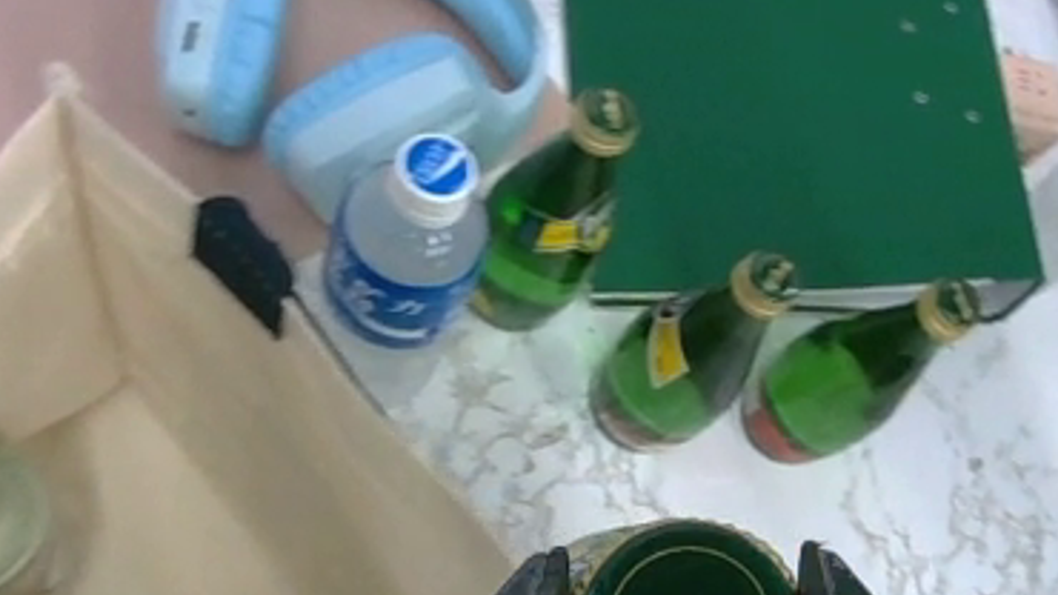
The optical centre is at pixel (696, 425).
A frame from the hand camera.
[request] Locate the green-capped bottle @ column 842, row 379 in 3D relative to the camera. Output x, y, z in millimeters, where the axes are x right, y up, z backward.
[reply] 75, 24, -582
